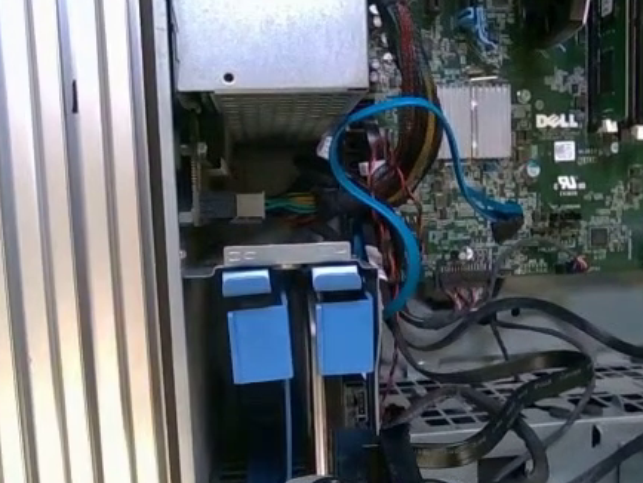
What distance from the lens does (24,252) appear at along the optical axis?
33.4 cm

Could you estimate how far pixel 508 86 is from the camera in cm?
34.8

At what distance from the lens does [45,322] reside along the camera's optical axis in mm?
337

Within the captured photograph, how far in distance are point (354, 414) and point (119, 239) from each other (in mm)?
193

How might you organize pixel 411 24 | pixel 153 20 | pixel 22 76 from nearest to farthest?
1. pixel 153 20
2. pixel 411 24
3. pixel 22 76

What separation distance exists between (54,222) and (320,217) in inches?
6.29

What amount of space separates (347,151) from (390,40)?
5.7cm

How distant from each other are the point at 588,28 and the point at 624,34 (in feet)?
0.08

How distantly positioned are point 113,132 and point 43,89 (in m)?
0.04

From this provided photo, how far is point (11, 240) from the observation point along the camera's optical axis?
0.33 m

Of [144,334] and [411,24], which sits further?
[144,334]

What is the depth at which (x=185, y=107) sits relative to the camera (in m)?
0.21

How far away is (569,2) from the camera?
285mm

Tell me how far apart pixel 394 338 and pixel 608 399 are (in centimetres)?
12.1

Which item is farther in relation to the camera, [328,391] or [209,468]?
[209,468]

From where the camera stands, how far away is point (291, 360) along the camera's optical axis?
0.21 metres

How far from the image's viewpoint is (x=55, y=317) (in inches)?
13.29

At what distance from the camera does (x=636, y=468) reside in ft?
0.88

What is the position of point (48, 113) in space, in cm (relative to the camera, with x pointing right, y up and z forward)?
(-15.5, 7.2, 33.5)

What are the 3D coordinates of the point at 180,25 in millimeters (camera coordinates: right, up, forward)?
(-44, 67, 186)

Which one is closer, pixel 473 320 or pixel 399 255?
pixel 399 255

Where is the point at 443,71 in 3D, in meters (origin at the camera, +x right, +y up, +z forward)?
(0.071, 0.098, 0.344)

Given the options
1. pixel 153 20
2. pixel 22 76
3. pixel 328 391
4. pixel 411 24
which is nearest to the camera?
pixel 153 20
